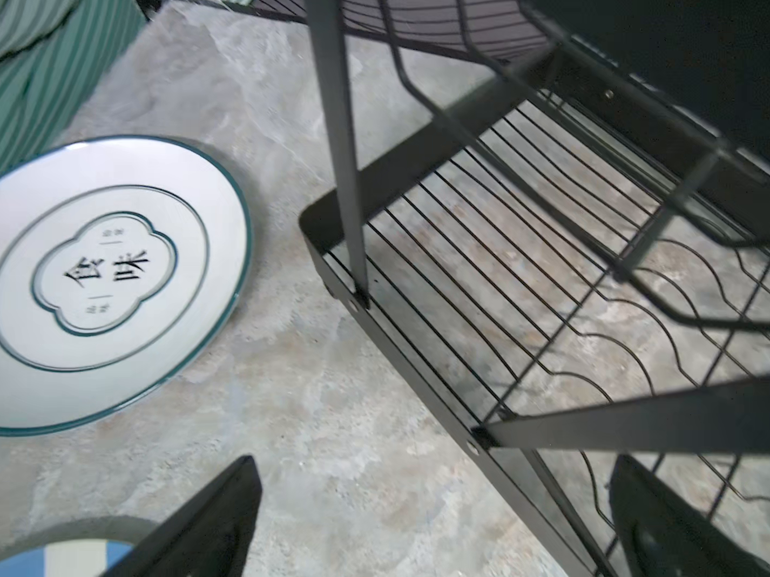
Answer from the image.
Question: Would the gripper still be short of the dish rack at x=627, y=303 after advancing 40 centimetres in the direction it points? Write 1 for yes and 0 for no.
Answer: 0

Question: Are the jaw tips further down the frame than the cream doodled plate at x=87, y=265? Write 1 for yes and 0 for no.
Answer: 1

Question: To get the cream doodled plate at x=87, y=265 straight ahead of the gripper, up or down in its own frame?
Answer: Down

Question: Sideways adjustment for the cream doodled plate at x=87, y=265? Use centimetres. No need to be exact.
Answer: Left 24 centimetres

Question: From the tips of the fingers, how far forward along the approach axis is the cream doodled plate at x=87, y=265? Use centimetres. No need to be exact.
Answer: Around 17 centimetres

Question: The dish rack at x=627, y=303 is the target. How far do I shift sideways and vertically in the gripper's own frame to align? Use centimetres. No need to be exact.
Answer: Right 15 centimetres, down 7 centimetres

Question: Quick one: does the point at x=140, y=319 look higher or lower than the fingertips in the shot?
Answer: Higher

